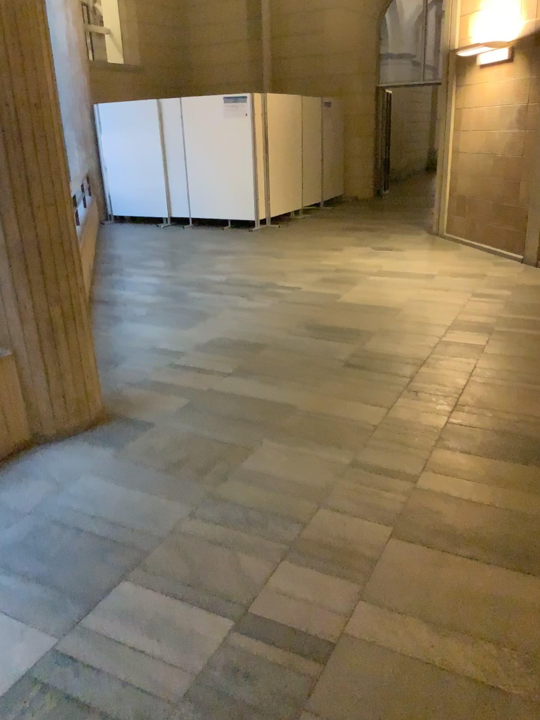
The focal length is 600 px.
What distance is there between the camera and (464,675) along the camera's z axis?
164cm

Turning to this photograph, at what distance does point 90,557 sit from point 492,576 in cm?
139

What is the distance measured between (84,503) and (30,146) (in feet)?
5.08

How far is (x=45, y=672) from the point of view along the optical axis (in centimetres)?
169

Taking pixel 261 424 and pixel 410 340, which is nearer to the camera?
pixel 261 424

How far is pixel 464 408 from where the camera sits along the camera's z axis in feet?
10.5

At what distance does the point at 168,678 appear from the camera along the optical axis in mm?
1655

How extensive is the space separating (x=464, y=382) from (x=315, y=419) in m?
0.99

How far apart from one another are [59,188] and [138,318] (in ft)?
7.02

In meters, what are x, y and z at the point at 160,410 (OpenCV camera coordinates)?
(-0.59, 0.32, 3.26)

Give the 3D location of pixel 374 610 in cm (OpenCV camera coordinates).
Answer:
(33, 81, 187)

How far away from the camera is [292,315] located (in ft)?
15.7

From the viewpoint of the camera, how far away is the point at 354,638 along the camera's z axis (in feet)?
5.79

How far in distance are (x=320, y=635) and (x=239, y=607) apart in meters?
0.28

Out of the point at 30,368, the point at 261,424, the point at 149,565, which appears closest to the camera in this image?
the point at 149,565

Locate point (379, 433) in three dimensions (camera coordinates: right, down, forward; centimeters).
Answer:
(55, 40, 297)

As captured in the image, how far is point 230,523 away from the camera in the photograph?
7.61 feet

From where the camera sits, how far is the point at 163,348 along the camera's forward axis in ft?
13.7

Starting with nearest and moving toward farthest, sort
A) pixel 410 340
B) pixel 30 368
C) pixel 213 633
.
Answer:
pixel 213 633
pixel 30 368
pixel 410 340

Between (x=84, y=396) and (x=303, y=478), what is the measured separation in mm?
1234

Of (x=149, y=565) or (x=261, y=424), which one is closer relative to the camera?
(x=149, y=565)

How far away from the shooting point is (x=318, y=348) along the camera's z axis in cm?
411

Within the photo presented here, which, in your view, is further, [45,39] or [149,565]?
[45,39]
